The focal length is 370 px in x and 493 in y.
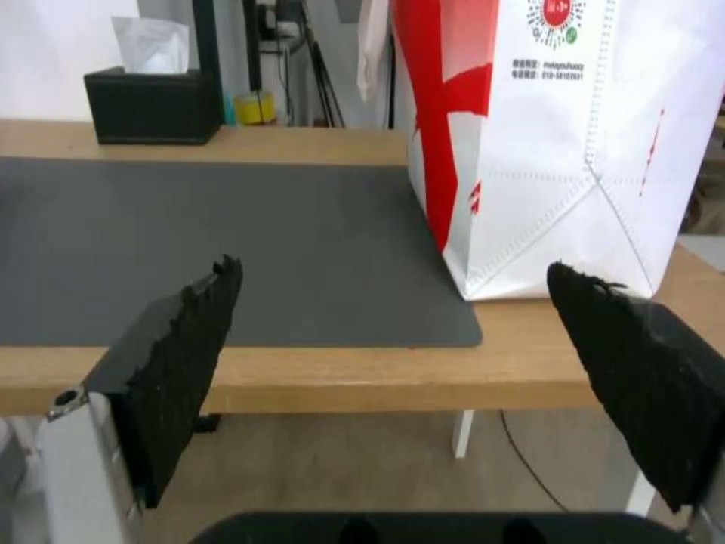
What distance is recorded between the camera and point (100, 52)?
0.768 meters

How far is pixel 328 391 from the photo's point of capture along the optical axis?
0.890 ft

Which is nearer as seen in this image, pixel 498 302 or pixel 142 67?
pixel 498 302

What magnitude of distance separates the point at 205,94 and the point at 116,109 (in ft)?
0.508

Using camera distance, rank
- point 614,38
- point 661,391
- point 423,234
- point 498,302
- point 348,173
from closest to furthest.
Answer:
1. point 661,391
2. point 614,38
3. point 498,302
4. point 423,234
5. point 348,173

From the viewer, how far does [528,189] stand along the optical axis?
0.989ft

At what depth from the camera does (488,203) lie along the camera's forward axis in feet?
1.002

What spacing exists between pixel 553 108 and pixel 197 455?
1.146 meters

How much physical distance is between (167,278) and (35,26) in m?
0.715

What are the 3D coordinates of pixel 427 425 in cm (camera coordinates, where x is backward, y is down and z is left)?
(-124.2, 39.1, -22.0)

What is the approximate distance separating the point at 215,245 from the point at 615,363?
0.391 metres

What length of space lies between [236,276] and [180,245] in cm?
32.2

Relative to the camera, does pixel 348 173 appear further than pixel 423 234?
Yes

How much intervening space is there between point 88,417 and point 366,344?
0.791 feet

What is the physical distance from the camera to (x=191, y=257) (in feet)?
1.271

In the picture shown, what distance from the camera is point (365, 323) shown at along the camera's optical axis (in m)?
0.320

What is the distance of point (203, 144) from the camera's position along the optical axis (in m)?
0.668

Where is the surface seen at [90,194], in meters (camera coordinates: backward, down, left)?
(-0.471, -0.074, 0.352)

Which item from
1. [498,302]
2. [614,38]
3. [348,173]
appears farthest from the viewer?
[348,173]

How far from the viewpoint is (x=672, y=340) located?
82mm

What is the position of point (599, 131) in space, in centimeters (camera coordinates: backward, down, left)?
(-28.6, -8.2, -18.6)

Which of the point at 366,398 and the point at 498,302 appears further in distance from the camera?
the point at 498,302

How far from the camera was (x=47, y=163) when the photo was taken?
53.2cm
